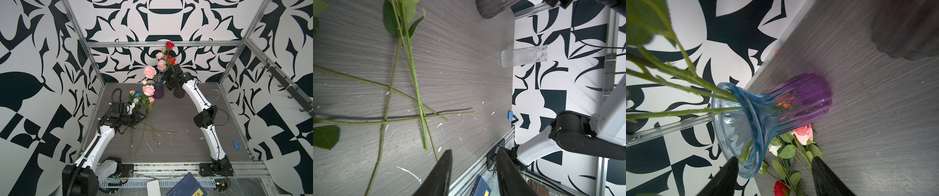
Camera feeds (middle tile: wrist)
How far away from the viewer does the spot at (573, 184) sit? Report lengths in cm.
I'd say 63.6 cm.
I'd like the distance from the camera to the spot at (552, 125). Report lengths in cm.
Its depth is about 34.6 cm.
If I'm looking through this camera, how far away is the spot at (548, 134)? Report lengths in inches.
Roughly 13.7 in from the viewpoint.
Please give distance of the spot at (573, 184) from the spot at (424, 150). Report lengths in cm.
Estimated: 87.4 cm.
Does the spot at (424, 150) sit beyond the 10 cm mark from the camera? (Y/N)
Y
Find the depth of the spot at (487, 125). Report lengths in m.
Its depth is about 0.493 m.
